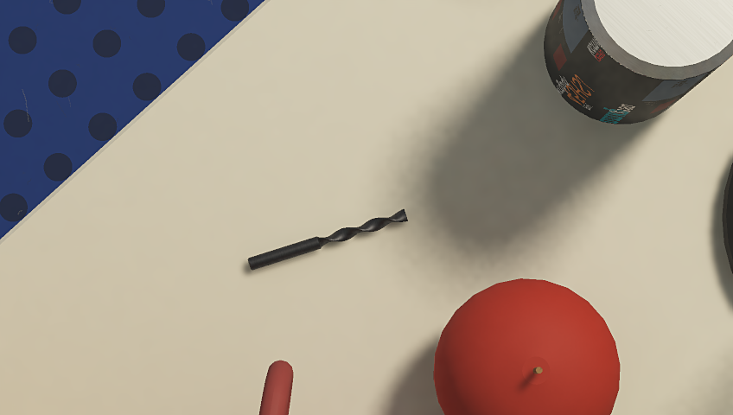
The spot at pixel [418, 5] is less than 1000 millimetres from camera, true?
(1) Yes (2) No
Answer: 1
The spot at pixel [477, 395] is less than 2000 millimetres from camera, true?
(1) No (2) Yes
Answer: 2
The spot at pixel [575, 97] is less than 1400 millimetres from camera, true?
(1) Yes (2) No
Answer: 1
